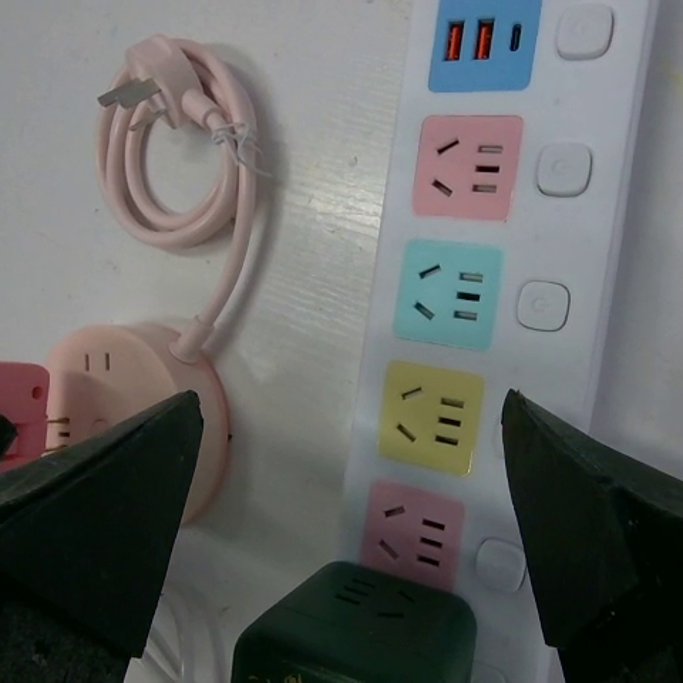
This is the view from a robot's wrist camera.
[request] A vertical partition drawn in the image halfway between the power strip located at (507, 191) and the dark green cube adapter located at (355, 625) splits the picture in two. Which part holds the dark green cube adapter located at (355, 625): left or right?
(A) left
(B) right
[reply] A
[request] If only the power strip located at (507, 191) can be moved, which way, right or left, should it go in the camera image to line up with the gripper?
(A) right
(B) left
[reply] B
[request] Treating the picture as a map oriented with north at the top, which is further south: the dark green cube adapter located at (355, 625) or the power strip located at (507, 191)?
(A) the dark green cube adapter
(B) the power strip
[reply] A
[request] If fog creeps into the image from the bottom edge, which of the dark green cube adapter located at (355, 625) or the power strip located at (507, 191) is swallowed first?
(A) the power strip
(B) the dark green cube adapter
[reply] B
